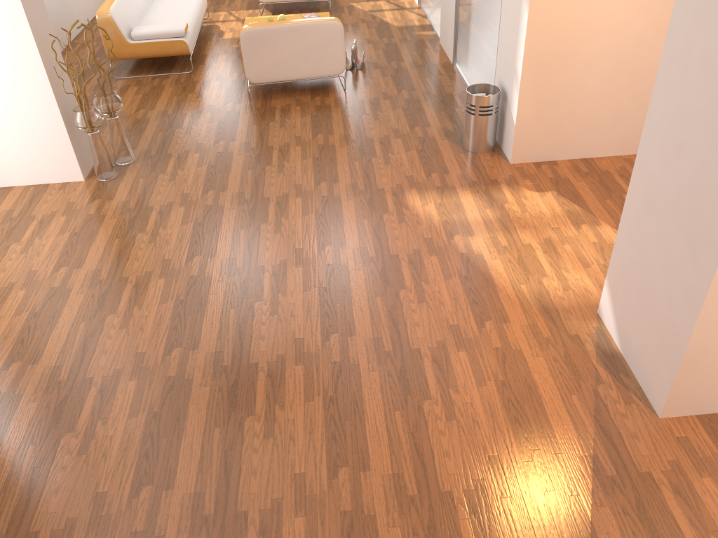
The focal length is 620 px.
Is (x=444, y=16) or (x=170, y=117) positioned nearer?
(x=170, y=117)

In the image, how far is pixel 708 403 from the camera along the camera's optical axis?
2.65m

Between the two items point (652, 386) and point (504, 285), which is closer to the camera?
point (652, 386)

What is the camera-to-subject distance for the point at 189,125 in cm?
536

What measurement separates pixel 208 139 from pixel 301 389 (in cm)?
290

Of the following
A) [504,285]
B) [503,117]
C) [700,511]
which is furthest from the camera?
[503,117]

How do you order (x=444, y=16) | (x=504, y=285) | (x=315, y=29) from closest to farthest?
(x=504, y=285), (x=315, y=29), (x=444, y=16)

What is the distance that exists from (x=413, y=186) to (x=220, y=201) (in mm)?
1345

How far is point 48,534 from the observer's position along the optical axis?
2381mm

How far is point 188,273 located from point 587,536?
2.50 m

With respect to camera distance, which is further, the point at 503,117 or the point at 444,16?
the point at 444,16

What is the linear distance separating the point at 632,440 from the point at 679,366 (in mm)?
372

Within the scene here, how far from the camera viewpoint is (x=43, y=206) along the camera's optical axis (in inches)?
172

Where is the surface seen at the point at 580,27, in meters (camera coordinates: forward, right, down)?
(3.99, 1.42, -1.55)

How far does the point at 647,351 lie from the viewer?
2741 mm

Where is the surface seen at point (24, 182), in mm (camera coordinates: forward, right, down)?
(4606, -2480, -641)

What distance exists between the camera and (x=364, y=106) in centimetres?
550

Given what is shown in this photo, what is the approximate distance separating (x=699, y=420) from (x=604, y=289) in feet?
2.46

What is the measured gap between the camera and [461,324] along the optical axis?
321 centimetres

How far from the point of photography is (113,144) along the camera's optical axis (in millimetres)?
4730

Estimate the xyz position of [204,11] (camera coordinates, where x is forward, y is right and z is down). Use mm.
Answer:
(7505, -1866, -3110)

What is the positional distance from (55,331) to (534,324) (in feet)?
8.26

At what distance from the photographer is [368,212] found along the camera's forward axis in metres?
4.11
